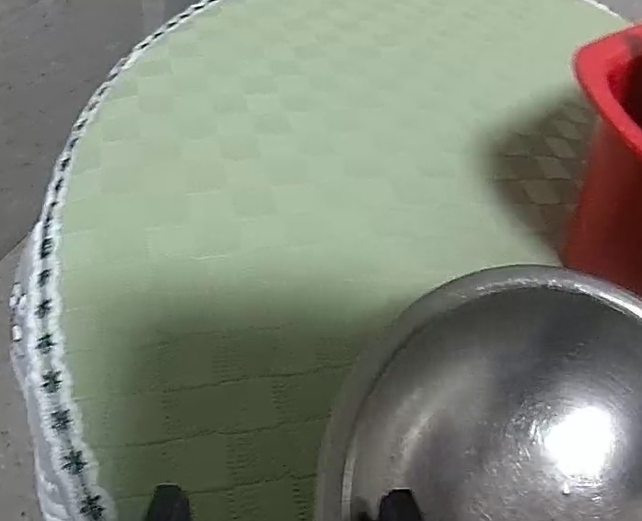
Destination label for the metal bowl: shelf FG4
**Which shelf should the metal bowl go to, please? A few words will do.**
Shelf FG4

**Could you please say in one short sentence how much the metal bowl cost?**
I'm sorry, but I can't tell the bowl's price from a photo.

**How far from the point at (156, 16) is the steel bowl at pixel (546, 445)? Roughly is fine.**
The distance is about 1199 mm.

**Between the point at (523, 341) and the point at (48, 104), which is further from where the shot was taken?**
That would be the point at (48, 104).

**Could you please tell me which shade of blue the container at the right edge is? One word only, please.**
Red

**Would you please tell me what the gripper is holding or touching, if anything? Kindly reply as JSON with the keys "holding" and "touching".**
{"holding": null, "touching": "unclear"}

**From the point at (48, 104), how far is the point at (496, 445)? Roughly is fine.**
About 1065 mm apart.

